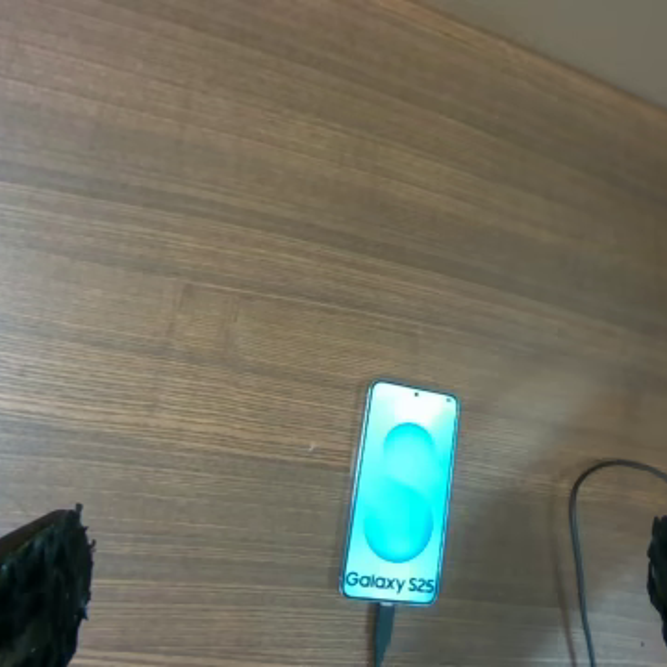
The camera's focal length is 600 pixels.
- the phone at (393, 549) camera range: 407 mm.
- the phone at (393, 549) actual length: 145 mm.
